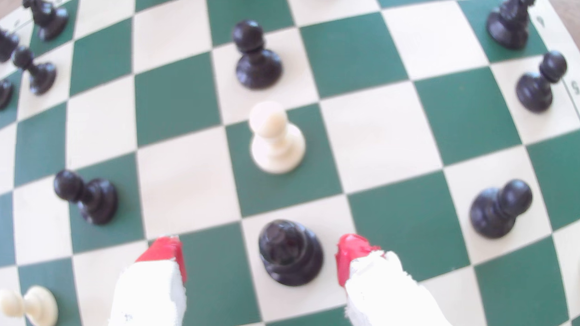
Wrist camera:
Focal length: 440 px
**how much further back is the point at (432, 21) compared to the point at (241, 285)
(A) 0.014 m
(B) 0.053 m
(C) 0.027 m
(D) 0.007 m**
C

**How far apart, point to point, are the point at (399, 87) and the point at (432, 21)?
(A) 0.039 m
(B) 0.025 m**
A

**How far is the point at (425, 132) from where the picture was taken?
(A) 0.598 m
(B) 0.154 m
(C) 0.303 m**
B

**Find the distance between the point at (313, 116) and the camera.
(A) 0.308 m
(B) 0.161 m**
B

